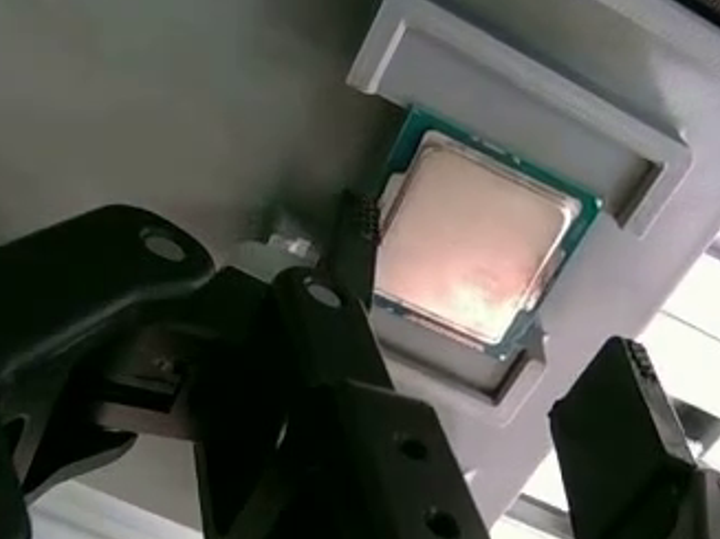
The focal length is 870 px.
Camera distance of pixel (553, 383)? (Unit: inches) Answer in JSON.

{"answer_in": 7.1}

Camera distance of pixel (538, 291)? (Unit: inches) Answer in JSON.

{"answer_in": 6.2}

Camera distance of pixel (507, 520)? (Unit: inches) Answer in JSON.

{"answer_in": 8.2}

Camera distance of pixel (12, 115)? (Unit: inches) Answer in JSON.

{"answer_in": 6.6}

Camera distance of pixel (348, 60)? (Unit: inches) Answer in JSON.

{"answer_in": 6.2}

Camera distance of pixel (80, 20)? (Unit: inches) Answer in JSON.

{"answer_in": 6.3}

